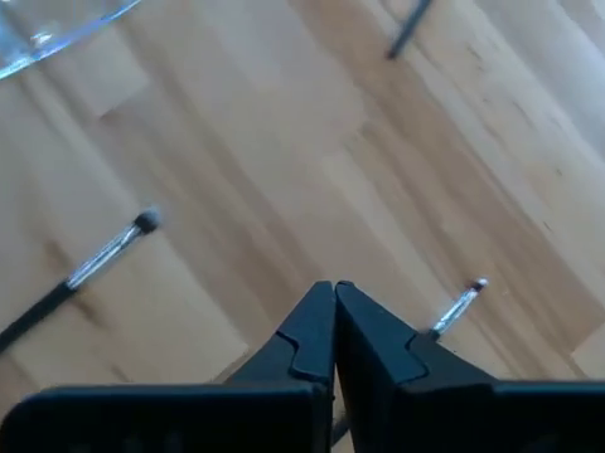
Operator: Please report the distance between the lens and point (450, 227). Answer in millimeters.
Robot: 224 millimeters.
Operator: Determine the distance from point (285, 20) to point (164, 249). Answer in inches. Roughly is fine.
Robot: 6 inches.
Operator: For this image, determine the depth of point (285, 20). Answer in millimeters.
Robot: 227 millimeters.
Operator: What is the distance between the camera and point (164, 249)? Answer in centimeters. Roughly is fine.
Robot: 21 centimeters.
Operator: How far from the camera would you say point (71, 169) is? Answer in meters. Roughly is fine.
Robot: 0.21 meters.
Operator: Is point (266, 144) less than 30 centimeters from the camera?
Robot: Yes.
